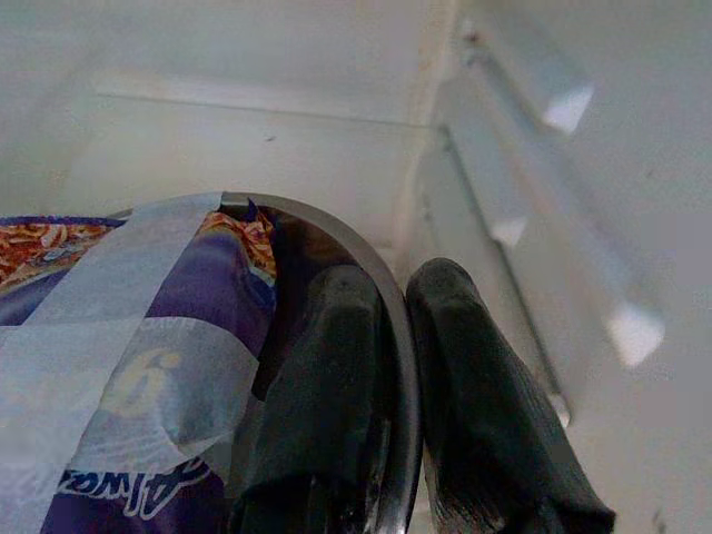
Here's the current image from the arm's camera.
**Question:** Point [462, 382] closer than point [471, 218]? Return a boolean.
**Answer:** true

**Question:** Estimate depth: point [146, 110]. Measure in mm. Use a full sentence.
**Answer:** The depth of point [146, 110] is 297 mm.

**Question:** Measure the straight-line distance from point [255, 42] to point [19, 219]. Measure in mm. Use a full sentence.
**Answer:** The distance of point [255, 42] from point [19, 219] is about 188 mm.

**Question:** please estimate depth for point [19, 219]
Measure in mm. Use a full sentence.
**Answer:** Point [19, 219] has a depth from the camera of 141 mm.

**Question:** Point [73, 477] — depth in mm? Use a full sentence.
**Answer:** Point [73, 477] lies at roughly 75 mm from the camera.

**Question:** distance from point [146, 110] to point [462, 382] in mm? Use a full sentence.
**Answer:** The actual distance between point [146, 110] and point [462, 382] is close to 304 mm.

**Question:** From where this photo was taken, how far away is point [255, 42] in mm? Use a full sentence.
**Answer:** From the lens, point [255, 42] is about 277 mm away.

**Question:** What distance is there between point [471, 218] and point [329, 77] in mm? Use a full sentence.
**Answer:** Taking depth into account, point [471, 218] and point [329, 77] are 132 mm apart.

